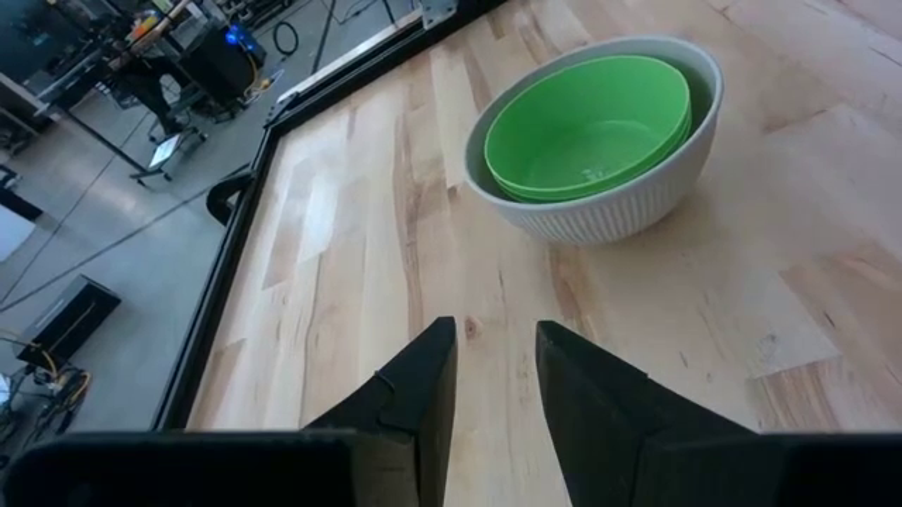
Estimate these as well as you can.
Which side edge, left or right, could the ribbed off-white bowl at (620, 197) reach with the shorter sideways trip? Right.
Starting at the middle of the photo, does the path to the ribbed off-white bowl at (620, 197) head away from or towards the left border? Away from.
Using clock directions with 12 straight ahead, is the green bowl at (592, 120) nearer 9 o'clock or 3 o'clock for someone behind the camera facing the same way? 3 o'clock.
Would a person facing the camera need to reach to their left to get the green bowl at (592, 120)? Yes.
